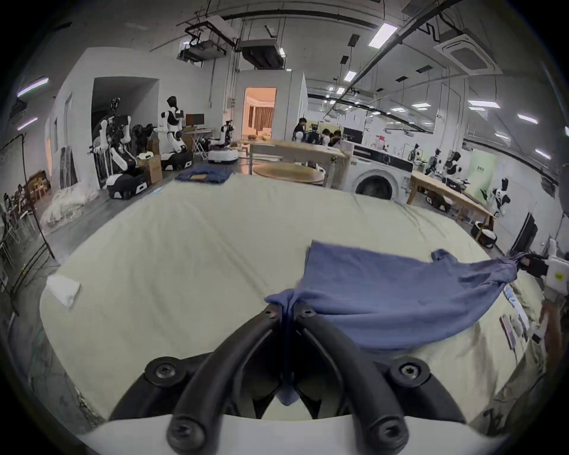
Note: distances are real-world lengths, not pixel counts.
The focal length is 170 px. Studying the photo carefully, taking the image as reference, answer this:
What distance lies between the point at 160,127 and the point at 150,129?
650mm

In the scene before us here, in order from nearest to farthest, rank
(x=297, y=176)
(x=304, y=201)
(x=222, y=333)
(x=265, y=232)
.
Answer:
(x=222, y=333)
(x=265, y=232)
(x=304, y=201)
(x=297, y=176)

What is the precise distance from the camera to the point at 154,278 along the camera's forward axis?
0.282m

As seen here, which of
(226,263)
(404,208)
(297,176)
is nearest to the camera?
(226,263)

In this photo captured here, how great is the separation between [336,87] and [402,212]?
27.197ft

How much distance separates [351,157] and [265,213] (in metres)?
0.976

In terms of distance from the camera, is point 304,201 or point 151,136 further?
point 151,136

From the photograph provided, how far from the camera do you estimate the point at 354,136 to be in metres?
6.398

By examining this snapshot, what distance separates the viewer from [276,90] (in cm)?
456.8

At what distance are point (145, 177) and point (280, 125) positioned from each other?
189.56 inches

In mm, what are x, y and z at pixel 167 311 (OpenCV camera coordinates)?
(-211, 151, 233)

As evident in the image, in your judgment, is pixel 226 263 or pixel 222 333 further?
pixel 226 263

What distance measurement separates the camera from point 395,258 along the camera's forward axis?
0.425 meters

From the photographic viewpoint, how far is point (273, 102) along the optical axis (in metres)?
5.174

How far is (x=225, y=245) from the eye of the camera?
1.342 ft

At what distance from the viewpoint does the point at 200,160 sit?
357.0 cm

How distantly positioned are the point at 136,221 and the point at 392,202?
50.80 inches

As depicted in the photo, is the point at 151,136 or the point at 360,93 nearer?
the point at 151,136

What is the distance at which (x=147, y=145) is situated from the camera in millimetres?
2953

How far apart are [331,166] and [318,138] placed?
1170mm

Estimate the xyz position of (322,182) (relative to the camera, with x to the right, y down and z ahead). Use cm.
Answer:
(36.9, -44.9, 159.2)

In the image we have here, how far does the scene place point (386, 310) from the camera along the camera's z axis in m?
0.236

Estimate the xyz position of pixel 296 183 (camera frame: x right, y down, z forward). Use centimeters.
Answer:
(6.6, -24.8, 91.9)
